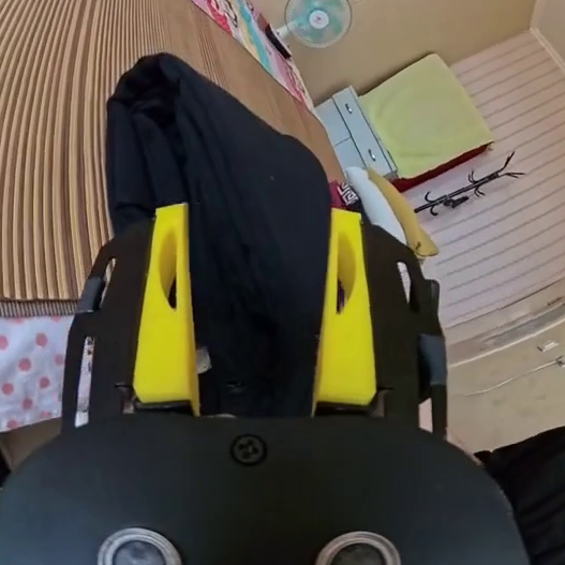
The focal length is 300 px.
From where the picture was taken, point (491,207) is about 2.19 m away.
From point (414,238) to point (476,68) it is 2.64 m.
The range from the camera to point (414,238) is 0.82 m.
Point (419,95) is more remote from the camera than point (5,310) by 1.89 m.
